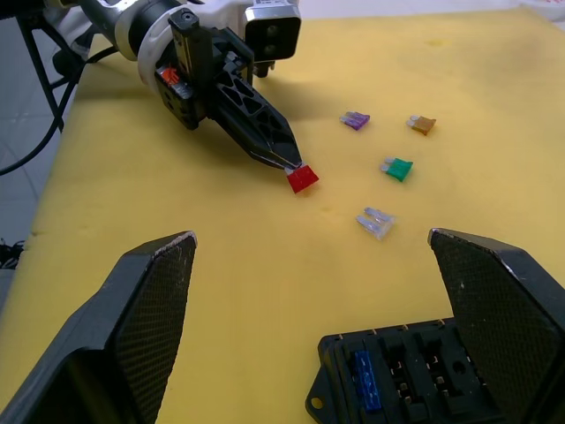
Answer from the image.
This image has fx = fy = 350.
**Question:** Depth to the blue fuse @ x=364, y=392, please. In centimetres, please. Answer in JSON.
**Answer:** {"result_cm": 12.2}

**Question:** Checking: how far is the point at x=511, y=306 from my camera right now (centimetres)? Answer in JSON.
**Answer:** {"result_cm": 6.8}

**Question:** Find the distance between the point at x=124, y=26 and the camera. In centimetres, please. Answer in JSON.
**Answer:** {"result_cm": 23.3}

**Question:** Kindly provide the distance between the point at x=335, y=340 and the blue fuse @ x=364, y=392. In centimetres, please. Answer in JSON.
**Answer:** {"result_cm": 3.2}

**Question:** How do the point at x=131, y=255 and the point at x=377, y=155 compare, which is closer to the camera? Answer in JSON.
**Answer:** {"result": "point at x=131, y=255"}

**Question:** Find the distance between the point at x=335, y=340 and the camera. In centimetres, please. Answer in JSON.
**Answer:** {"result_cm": 15.3}

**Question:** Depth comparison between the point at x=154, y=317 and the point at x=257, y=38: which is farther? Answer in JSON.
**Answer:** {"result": "point at x=257, y=38"}

